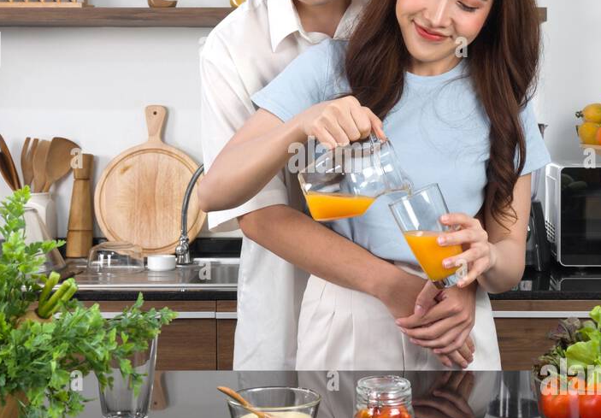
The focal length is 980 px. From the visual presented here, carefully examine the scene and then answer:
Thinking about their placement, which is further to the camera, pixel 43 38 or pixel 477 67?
pixel 43 38

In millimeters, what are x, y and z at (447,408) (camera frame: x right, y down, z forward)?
(214, 289, 1422)

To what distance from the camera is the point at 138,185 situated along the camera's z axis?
338 centimetres

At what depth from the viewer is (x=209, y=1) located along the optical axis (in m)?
3.38

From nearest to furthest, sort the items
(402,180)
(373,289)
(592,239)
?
1. (402,180)
2. (373,289)
3. (592,239)

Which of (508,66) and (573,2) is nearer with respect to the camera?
(508,66)

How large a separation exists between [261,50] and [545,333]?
1276 mm

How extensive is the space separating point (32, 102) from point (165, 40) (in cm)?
51

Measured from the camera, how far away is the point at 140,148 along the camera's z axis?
3.40 m

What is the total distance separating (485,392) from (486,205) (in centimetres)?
40

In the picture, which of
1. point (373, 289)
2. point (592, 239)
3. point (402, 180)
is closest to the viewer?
point (402, 180)

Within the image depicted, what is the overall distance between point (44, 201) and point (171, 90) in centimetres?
58

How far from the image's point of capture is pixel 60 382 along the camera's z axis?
3.60ft

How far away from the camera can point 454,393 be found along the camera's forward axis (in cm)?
150

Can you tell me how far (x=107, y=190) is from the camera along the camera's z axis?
11.1 ft

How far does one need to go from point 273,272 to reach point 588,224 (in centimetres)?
131

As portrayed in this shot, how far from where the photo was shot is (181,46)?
135 inches

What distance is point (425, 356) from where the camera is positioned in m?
1.80

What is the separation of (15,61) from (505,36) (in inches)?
87.1

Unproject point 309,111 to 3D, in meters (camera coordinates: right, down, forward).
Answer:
(0.01, -0.14, 1.44)

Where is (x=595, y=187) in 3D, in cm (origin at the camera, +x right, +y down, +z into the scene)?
(90, -6, 295)

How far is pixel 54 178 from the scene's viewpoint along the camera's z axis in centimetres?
341
